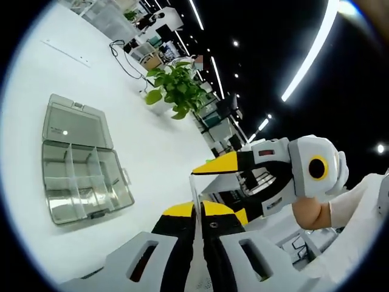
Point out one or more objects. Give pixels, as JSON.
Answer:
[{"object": "thin clear divider", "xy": [193, 189]}, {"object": "open plastic box", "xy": [67, 207]}]

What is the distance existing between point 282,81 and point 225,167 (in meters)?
3.456

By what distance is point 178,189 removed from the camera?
45.2cm

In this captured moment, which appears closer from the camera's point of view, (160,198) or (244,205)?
(244,205)

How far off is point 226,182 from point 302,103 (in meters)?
2.719

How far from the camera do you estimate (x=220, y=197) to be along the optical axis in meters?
2.873

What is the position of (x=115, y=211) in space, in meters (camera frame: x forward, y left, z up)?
(0.150, 0.127, -0.101)

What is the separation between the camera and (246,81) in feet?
12.312

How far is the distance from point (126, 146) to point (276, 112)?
4.169 m

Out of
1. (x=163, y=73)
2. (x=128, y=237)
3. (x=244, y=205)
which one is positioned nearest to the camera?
(x=244, y=205)

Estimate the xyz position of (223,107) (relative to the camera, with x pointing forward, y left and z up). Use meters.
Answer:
(1.904, -0.402, 0.582)

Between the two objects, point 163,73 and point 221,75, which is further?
point 221,75

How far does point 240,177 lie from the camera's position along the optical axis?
10.706 ft

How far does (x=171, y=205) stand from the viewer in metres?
0.358

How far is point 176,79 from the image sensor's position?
0.582m

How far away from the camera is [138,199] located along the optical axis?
0.260m

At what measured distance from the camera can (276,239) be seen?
130.2 centimetres

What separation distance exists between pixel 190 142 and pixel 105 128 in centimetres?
81.5
